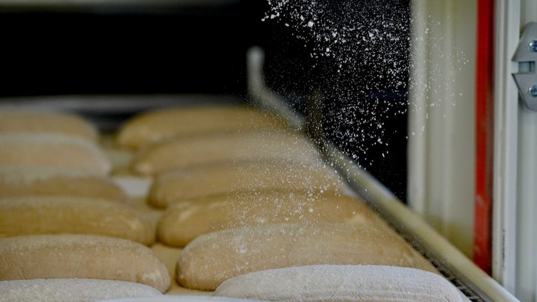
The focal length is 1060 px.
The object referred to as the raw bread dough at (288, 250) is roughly 28 centimetres long.
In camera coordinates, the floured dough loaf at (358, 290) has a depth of 114 centimetres.
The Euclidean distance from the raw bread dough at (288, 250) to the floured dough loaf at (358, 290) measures 12 centimetres.
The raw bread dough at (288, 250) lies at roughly 123 centimetres from the camera.
